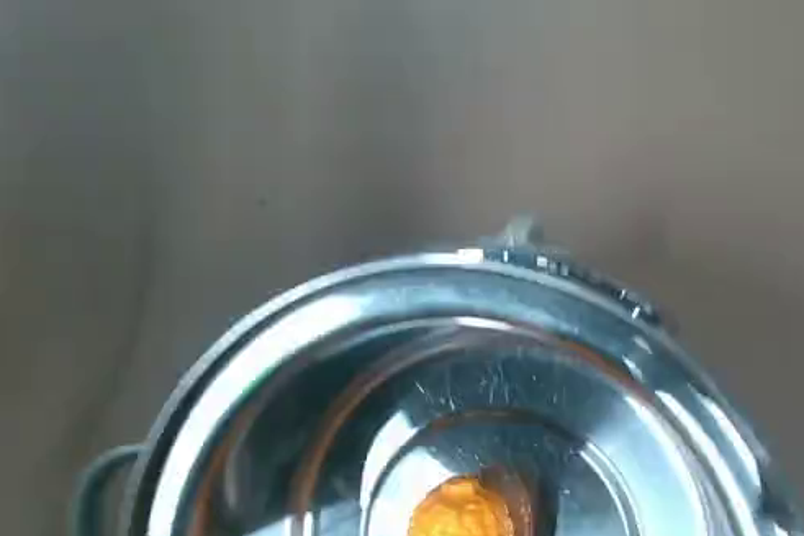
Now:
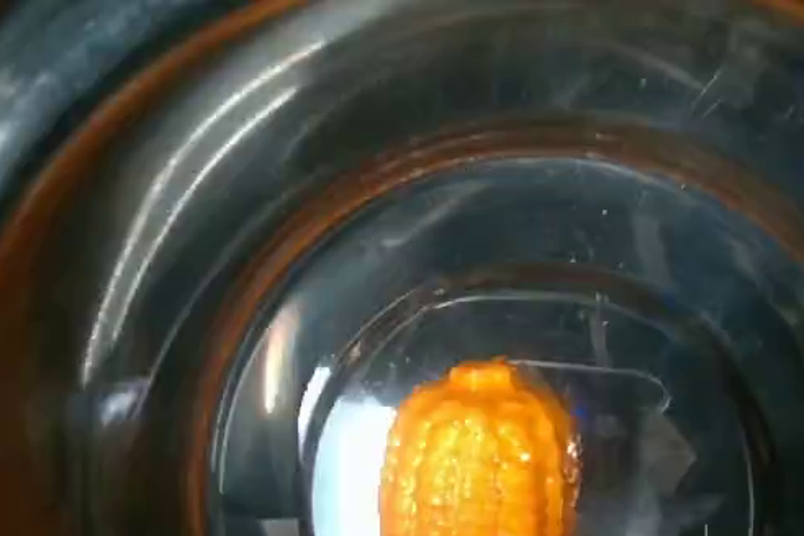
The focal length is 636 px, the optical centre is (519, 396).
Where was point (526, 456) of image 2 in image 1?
[478, 533]
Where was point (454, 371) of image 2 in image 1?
[442, 483]
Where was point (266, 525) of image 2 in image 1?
out of view
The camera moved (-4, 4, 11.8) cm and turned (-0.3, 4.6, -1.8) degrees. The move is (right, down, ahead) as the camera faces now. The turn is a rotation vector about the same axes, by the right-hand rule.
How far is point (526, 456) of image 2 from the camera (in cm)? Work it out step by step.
Match in image 1: (478, 533)
Lens distortion: small
Without the rotation = (478, 533) rotated by (0.3, -4.6, 1.8) degrees = (422, 529)
Disparity in x = 422 - 526 = -104 px
Pixels from centre = 422 - 519 = -97 px
Depth = (focal length · move right - pixels from centre · move ahead) / disparity = (636 · (-4) - (-97) · 11.8) / (-104) = (-2544 - (-1144.6)) / (-104) = -1399.4 / (-104) = 13.5 cm
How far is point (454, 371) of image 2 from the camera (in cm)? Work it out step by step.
Match in image 1: (442, 483)
Lens distortion: small
Without the rotation = (442, 483) rotated by (0.3, -4.6, 1.8) degrees = (387, 477)
Disparity in y = 477 - 371 = 106 px
Pixels from centre = 477 - 396 = 81 px
Depth = (focal length · move down - pixels from centre · move ahead) / disparity = (636 · 4 - 81 · 11.8) / 106 = (2544 - 955.8) / 106 = 1588.2 / 106 = 15.0 cm
